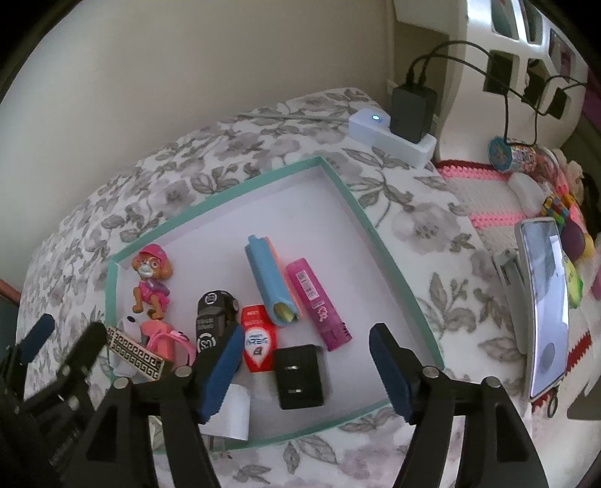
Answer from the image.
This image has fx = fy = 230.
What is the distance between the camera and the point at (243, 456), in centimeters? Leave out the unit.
14.0
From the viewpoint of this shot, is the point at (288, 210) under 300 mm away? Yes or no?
Yes.
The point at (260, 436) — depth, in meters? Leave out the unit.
0.145
